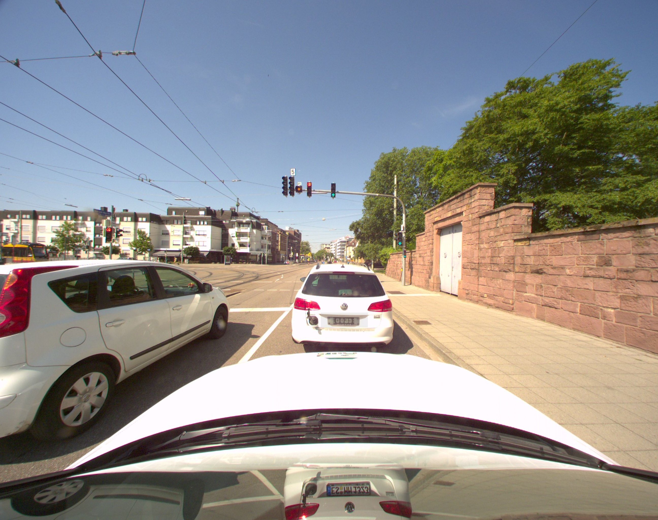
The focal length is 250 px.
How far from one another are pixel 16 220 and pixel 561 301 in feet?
332

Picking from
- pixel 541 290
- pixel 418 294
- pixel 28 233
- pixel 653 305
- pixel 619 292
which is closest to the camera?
pixel 653 305

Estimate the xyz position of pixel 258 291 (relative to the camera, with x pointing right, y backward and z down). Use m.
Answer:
(-3.63, -11.84, 1.55)

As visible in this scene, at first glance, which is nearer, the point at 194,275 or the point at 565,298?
the point at 194,275

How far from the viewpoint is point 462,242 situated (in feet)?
29.5

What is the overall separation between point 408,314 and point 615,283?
12.2ft

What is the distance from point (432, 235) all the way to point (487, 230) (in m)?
4.27

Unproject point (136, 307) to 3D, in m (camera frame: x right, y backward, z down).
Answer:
(-2.27, -2.84, 0.55)

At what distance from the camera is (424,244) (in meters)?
12.9

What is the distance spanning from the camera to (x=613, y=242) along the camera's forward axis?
13.5 feet

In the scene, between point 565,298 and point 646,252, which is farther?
point 565,298

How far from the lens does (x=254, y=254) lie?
7046 centimetres

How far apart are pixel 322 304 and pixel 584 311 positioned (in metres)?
4.93

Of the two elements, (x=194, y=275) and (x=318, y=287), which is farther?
(x=194, y=275)

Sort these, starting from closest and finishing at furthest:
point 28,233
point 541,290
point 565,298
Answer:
point 565,298
point 541,290
point 28,233

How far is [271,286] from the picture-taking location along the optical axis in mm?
13827

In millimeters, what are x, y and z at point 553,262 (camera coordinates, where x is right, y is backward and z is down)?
(4678, -5232, 74)

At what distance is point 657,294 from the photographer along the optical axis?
3.56 metres

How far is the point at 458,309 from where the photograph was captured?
6.98 m

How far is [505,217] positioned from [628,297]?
3246mm

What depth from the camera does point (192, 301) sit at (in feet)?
12.8

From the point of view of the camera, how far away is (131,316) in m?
2.75

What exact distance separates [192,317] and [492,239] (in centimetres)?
779
